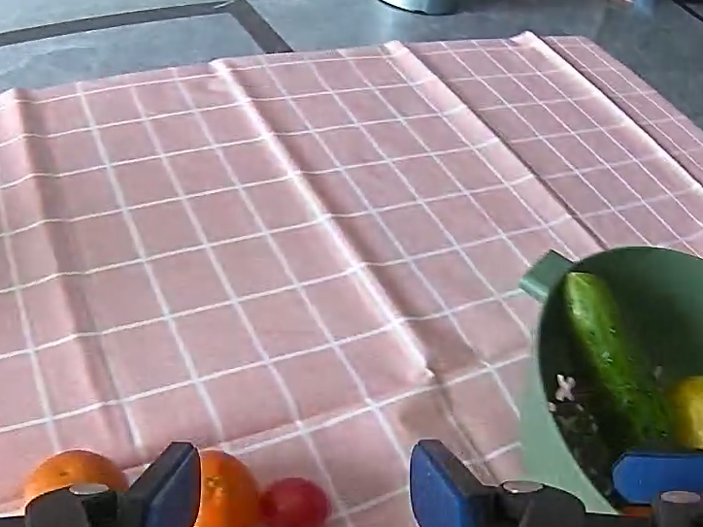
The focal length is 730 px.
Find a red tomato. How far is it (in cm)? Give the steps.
Pixel: (297, 507)
Opposite edges: (260, 507), (329, 507)
Span in pixels = 329 - 260 = 69 px
Physical span: about 3.1 cm
Depth = focal length * physical span / span in pixels = 730 * 3.1 / 69 = 32.8 cm
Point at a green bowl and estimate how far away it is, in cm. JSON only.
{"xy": [696, 317], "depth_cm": 38.1}
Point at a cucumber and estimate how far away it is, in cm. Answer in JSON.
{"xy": [626, 397], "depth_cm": 31.9}
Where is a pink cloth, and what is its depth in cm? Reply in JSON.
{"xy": [276, 261], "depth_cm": 43.7}
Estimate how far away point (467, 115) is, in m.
0.583
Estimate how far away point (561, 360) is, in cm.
33.1
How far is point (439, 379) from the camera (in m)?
0.387
